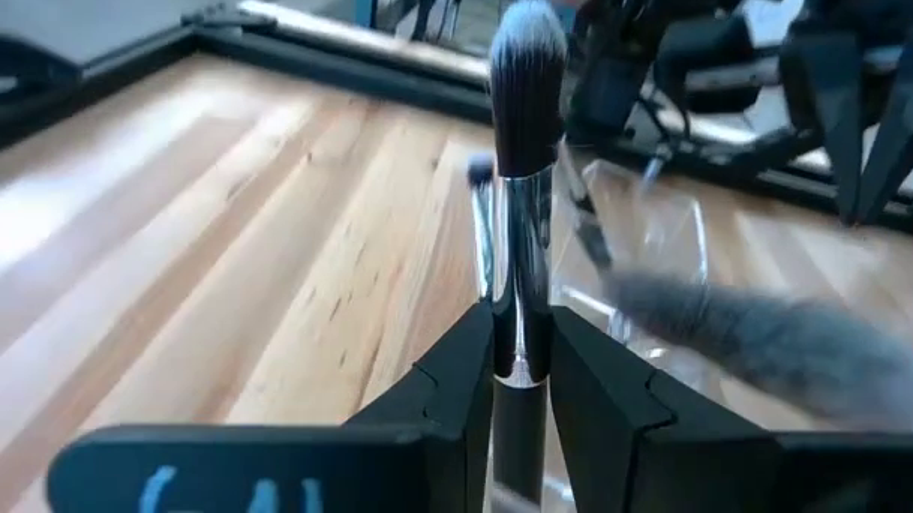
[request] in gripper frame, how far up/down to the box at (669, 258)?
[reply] down 6.8 cm
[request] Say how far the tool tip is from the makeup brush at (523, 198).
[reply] 3.5 cm
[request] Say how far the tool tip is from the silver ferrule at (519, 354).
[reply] 1.4 cm
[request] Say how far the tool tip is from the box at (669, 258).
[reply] 26.0 cm
